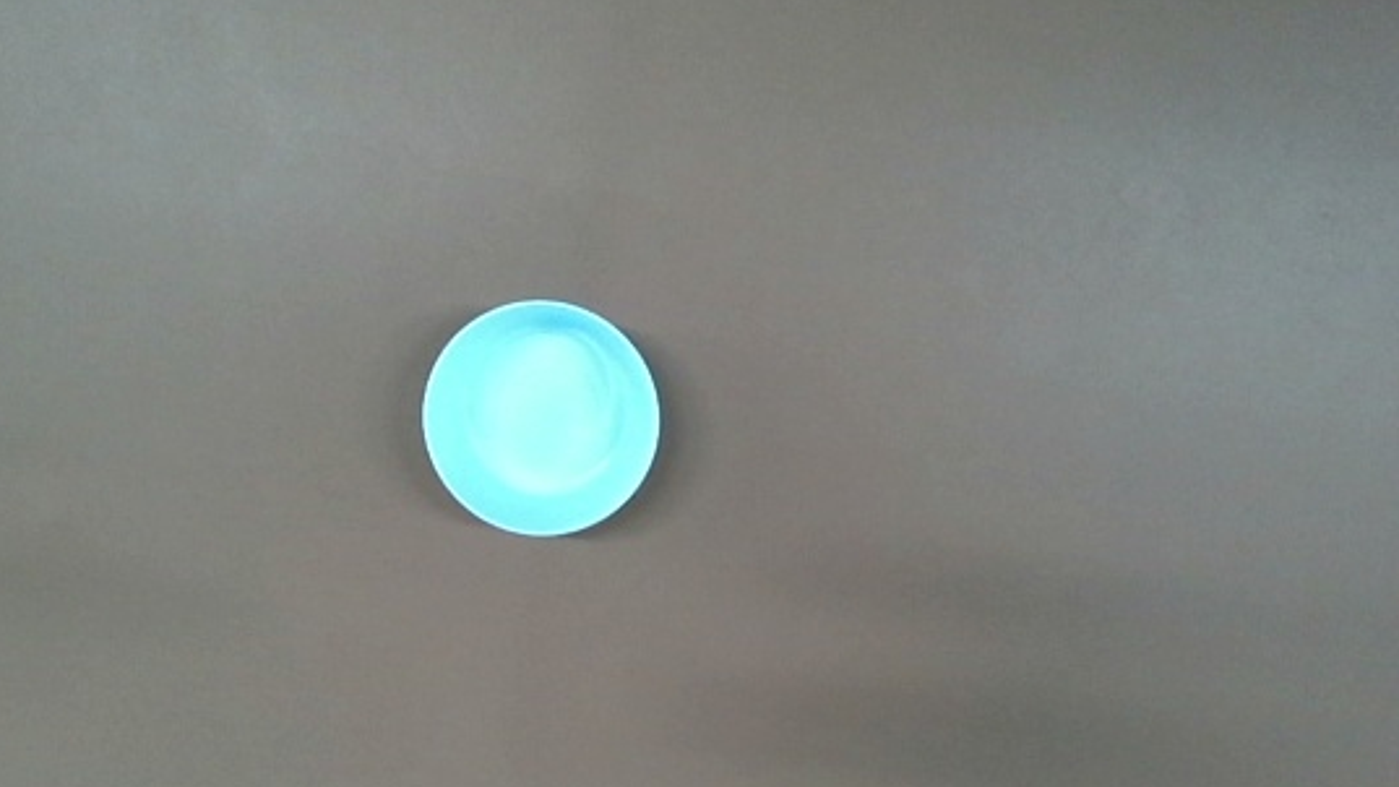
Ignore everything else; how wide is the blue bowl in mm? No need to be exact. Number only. 121
